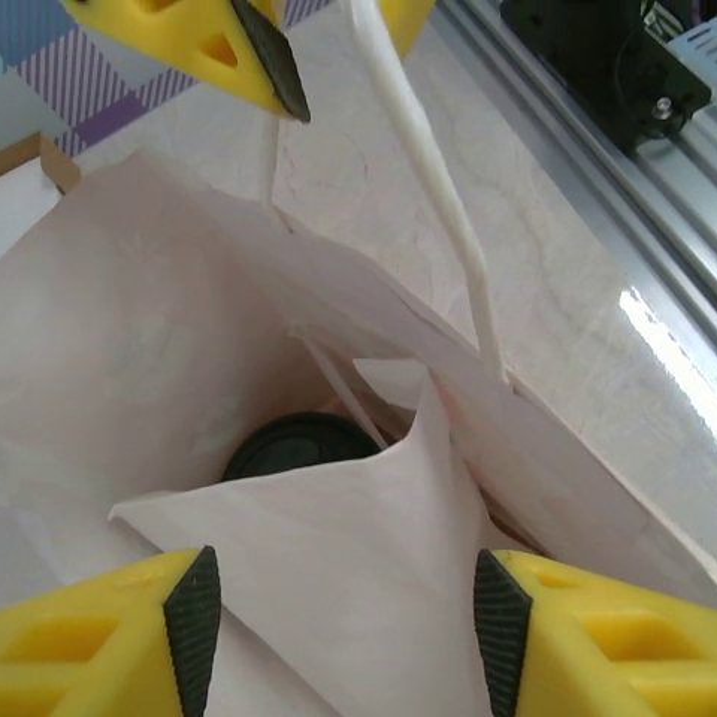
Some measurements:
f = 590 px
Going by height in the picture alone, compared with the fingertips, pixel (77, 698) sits lower.
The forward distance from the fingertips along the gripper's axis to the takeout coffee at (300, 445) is 160 mm.
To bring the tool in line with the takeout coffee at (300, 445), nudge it left.
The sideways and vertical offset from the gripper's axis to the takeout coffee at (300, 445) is 20 mm to the left and 83 mm down.
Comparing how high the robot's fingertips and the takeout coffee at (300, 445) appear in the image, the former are lower.
